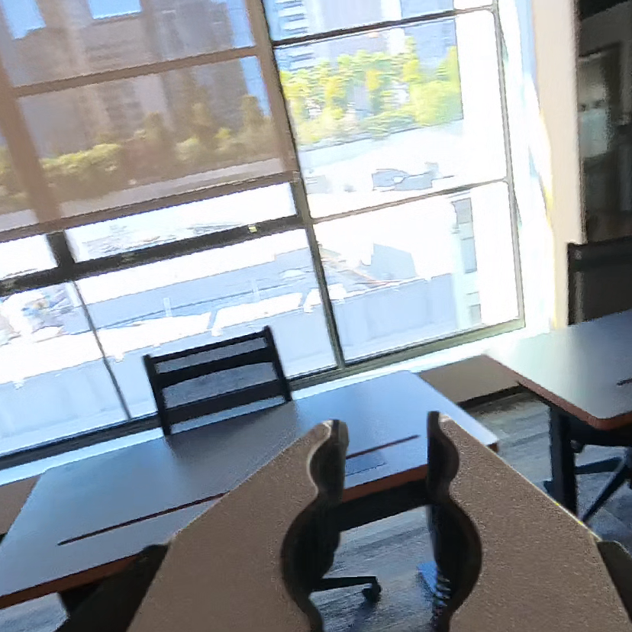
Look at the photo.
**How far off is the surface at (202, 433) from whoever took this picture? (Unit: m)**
roughly 1.99m

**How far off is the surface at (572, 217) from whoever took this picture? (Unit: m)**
roughly 3.12m

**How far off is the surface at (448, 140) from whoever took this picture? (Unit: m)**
roughly 3.64m

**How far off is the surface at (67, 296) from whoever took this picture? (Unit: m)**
roughly 3.43m

